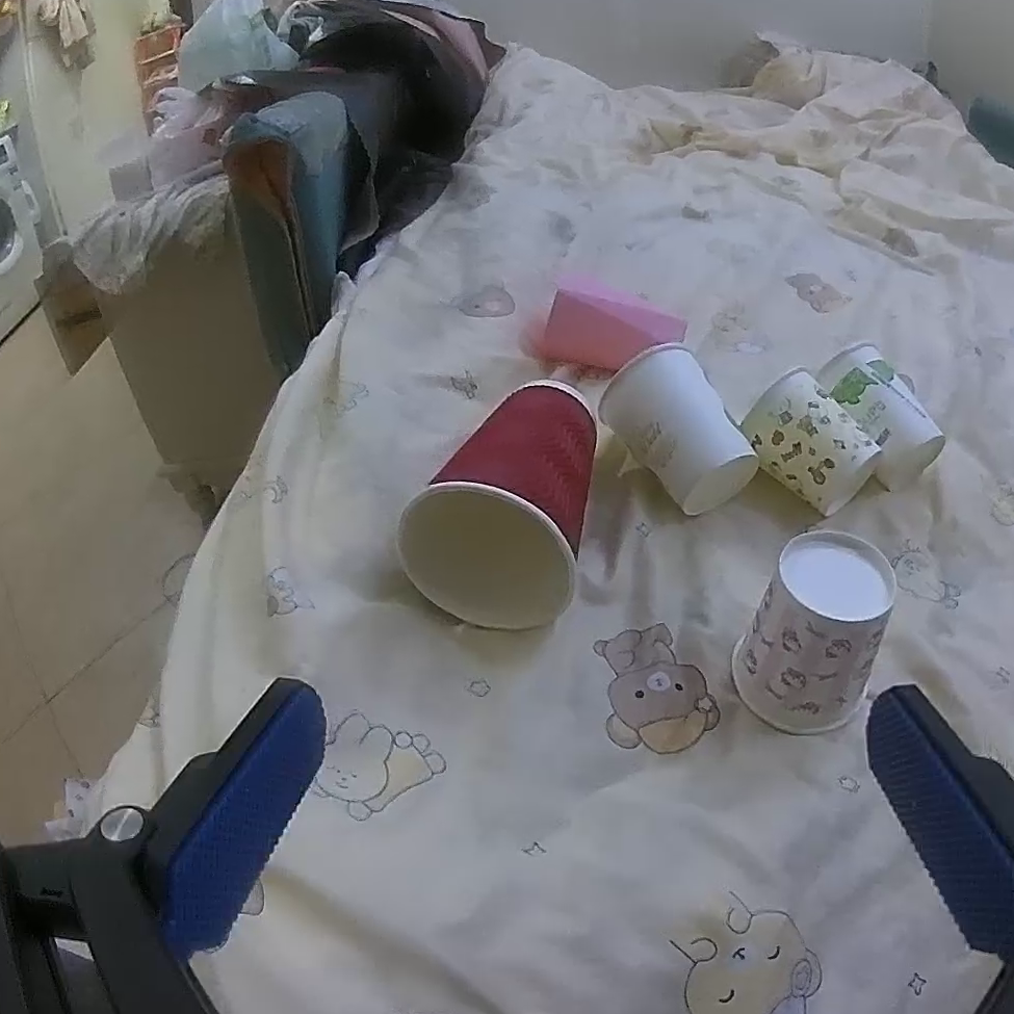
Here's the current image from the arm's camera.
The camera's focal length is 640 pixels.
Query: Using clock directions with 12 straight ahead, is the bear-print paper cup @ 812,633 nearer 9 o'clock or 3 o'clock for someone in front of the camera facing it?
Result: 9 o'clock
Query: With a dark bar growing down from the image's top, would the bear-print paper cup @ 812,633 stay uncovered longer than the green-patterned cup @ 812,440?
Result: Yes
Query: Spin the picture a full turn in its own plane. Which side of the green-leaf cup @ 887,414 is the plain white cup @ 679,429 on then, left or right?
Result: Left
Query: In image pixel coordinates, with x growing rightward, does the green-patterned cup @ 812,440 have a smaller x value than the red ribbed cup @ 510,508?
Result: No
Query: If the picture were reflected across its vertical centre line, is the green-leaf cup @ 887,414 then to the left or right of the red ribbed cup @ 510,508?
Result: Left
